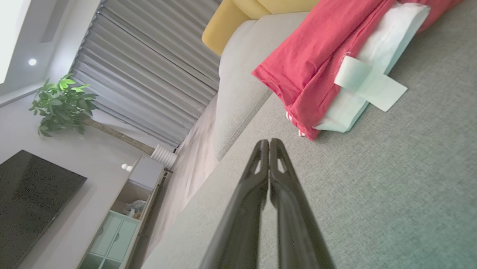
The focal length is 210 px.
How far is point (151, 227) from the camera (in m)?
2.401
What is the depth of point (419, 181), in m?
0.132
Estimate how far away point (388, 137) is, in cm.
16.2
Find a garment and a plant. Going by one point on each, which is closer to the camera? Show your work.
Garment: pixel (337, 50), depth ~ 20.5 cm
Plant: pixel (62, 102), depth ~ 256.5 cm
Comparison: 20.5 < 256.5
Closer: garment
